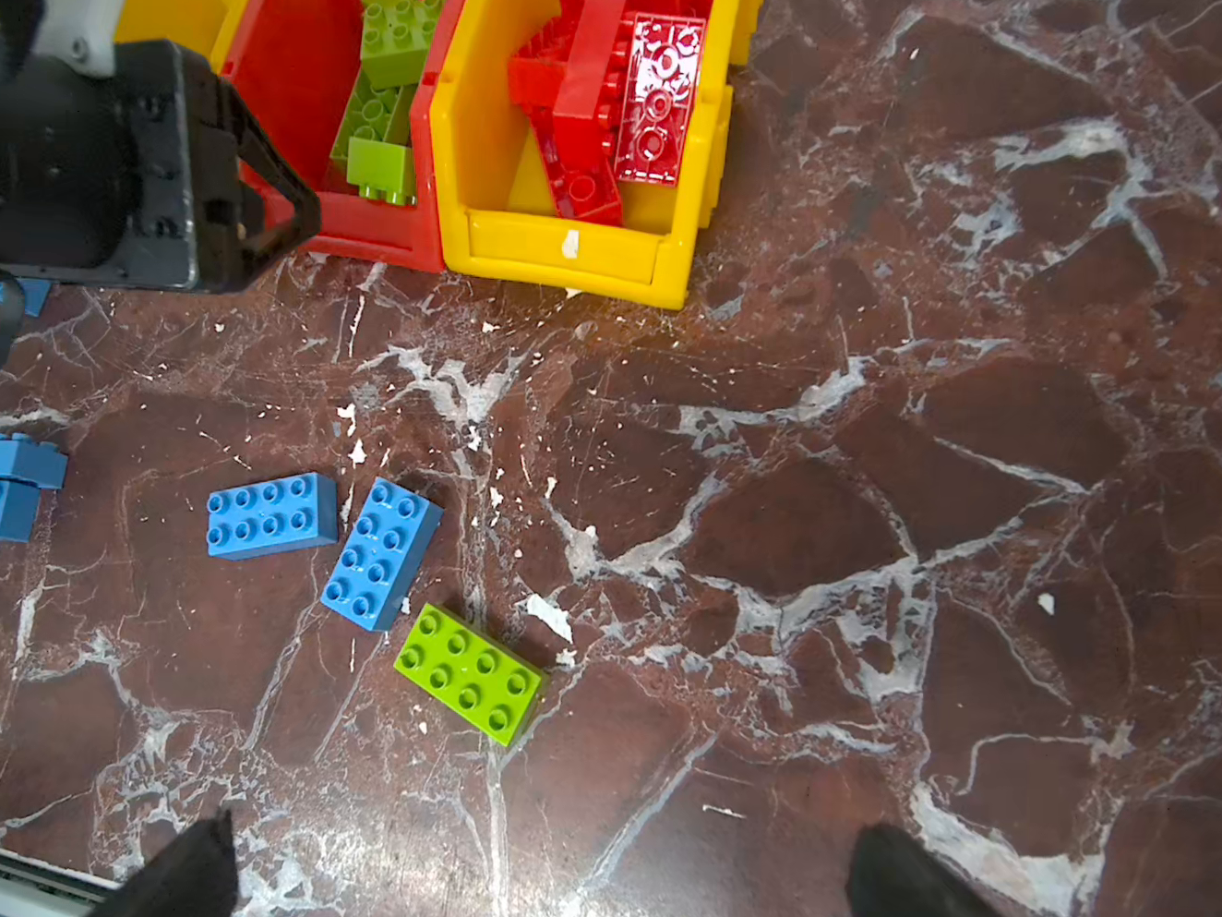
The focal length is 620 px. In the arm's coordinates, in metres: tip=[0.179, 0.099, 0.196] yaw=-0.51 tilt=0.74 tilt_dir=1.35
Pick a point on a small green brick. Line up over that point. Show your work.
Small green brick: at (449, 657)
Where the gripper would land: (639, 722)
Offset right in the picture ≈ -0.081 m
Offset up in the picture ≈ 0.027 m
Picture right, in the arm's axes = (cos(yaw), sin(yaw)) = (cos(-0.51), sin(-0.51)) = (0.873, -0.488)
Picture up, in the arm's axes = (-sin(yaw), cos(yaw)) = (0.488, 0.873)
Move = offset right × picture right + offset up × picture up = -0.081 × (0.873, -0.488) + 0.027 × (0.488, 0.873) = (-0.058, 0.063) m
Target = tip + move = (0.179, 0.099) + (-0.058, 0.063) = (0.121, 0.162) m
Distance to move = √((-0.058)² + 0.063²) = 0.086 m
Lined up to begin with (within 0.02 m)? 0.086 ≥ 0.02, so no
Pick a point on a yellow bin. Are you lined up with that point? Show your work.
Yellow bin: at (504, 234)
Where the gripper would land: (639, 722)
Offset right in the picture ≈ -0.050 m
Offset up in the picture ≈ 0.208 m
Picture right, in the arm's axes = (cos(yaw), sin(yaw)) = (cos(-0.51), sin(-0.51)) = (0.873, -0.488)
Picture up, in the arm's axes = (-sin(yaw), cos(yaw)) = (0.488, 0.873)
Move = offset right × picture right + offset up × picture up = -0.050 × (0.873, -0.488) + 0.208 × (0.488, 0.873) = (0.058, 0.206) m
Target = tip + move = (0.179, 0.099) + (0.058, 0.206) = (0.237, 0.305) m
Distance to move = √(0.058² + 0.206²) = 0.214 m
Lined up (within 0.02 m)? 0.214 ≥ 0.02, so no
